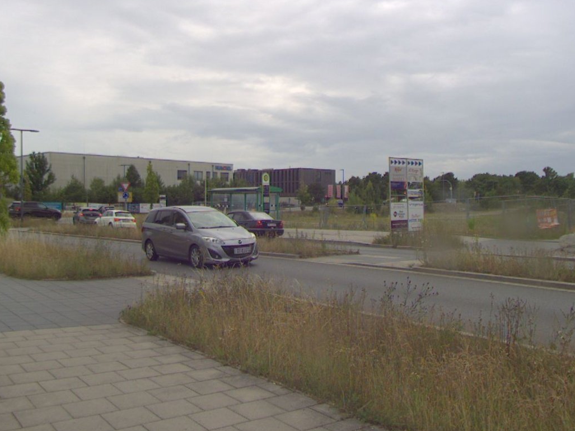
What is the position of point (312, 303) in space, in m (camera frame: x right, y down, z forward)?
(0.36, 1.23, 8.13)

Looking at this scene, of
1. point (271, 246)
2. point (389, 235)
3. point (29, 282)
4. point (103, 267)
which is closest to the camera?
point (29, 282)

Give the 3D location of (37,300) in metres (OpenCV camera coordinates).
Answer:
(-4.08, 1.32, 8.74)

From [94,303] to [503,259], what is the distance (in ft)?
27.6

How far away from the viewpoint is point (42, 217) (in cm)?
4062

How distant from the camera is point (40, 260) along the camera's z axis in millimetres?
12213

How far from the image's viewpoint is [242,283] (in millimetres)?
9180

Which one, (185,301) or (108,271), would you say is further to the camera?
(108,271)

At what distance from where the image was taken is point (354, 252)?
54.1 feet

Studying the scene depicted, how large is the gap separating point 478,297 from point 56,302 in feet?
22.6

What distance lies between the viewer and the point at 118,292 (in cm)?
984

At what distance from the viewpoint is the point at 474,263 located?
12.3 meters

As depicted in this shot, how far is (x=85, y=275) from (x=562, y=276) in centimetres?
977

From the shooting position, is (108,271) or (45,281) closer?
(45,281)

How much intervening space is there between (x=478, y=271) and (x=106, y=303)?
7585mm

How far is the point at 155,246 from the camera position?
16.3 m

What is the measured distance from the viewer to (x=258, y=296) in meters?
8.38

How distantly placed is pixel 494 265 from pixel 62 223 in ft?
90.6

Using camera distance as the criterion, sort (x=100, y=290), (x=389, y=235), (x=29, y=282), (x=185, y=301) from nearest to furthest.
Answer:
(x=185, y=301) → (x=100, y=290) → (x=29, y=282) → (x=389, y=235)

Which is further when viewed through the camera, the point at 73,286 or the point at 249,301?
the point at 73,286

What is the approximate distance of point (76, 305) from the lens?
8533 mm

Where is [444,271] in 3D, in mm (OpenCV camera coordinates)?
(3432, 1181, 12426)

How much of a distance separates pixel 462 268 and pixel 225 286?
563 centimetres
